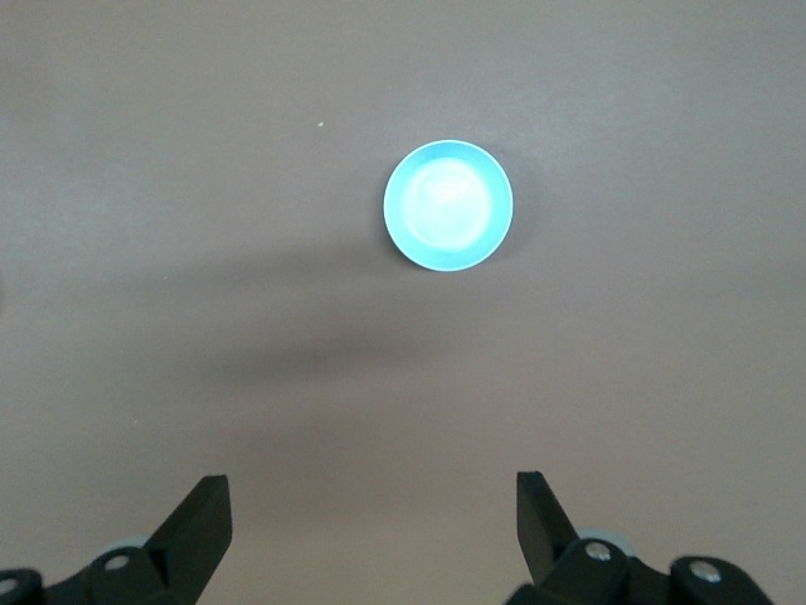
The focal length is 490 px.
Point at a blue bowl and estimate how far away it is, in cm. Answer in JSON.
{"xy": [448, 192], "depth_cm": 48.8}
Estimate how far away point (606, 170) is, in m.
0.48
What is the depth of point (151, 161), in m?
0.50
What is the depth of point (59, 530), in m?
0.60
